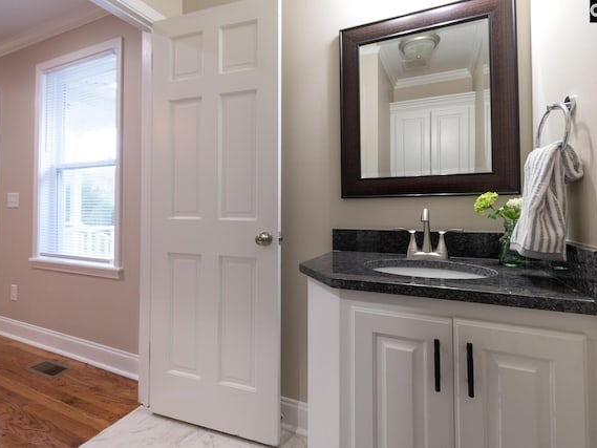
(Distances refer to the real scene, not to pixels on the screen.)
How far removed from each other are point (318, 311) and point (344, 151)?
33.0 inches

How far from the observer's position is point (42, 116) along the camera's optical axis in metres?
2.51

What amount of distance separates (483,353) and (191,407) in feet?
4.79

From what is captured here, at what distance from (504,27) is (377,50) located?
0.50 metres

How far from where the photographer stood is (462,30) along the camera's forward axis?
4.38 feet

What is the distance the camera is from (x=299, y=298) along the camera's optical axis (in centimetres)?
162

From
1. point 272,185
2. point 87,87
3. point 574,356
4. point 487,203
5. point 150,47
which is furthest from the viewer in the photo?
point 87,87

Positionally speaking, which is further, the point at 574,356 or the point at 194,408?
the point at 194,408

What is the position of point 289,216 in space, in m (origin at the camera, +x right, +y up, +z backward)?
(-0.05, 0.04, -1.65)

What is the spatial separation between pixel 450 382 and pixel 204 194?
130cm

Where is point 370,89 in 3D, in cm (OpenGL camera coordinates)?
(34, 64, -150)

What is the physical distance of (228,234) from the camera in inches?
60.9

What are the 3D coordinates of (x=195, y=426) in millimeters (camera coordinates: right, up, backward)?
(-536, -1052, -1627)

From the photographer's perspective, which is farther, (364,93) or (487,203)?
(364,93)

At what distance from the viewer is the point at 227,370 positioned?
1.56 m

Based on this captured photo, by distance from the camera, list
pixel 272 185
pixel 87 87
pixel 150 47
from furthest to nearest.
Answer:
pixel 87 87 > pixel 150 47 > pixel 272 185

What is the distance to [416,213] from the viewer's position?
55.5 inches

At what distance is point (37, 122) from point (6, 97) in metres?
0.61

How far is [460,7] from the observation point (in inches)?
52.3

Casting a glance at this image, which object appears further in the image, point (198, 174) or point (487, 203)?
point (198, 174)

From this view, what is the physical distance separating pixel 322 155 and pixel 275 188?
0.32 meters

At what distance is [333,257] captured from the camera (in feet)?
4.33

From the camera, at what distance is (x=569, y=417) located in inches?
28.5
